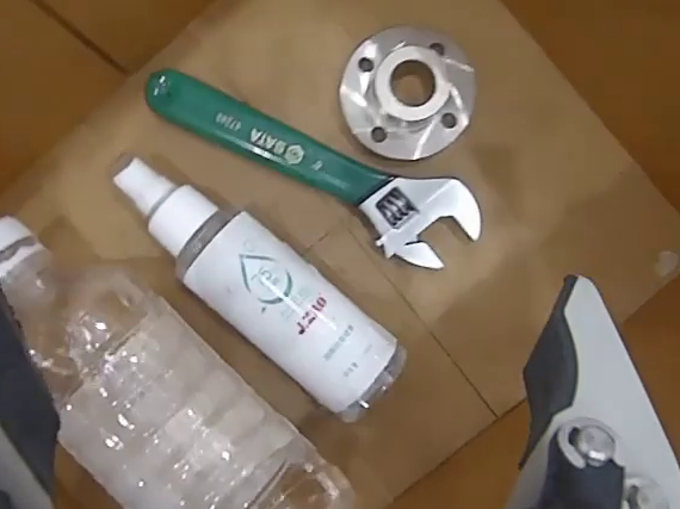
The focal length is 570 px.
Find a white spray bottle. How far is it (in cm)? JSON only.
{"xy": [317, 342], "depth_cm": 22.1}
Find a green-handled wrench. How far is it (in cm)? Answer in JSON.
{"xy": [298, 168], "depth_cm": 24.4}
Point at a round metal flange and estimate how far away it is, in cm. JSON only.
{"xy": [407, 88], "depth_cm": 24.6}
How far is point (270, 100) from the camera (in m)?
0.25
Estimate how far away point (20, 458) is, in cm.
8.7
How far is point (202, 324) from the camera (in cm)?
25.8
